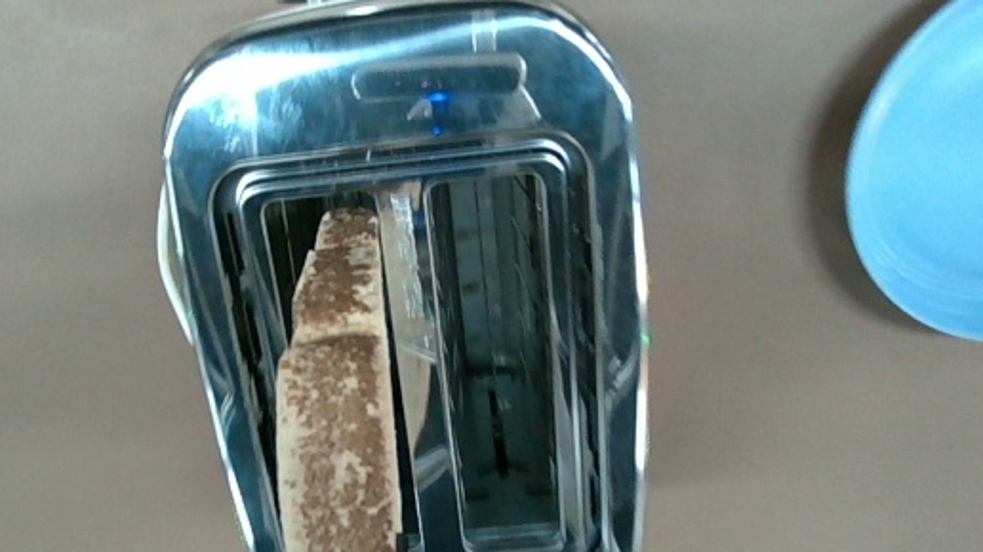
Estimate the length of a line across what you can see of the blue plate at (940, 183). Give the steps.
True span ≈ 15.9 cm
Edges: (924, 23), (924, 324)
Span in pixels = 324 - 23 = 301 px
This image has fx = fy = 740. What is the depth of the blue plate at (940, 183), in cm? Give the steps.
Distance = focal length × true span / span in pixels = 740 × 15.9 / 301 = 39.1 cm
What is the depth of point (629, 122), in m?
0.22
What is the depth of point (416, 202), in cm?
23.0
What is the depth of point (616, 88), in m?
0.22
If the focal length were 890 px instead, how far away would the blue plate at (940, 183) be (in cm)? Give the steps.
Distance = focal length × true span / span in pixels = 890 × 15.9 / 301 = 47.0 cm
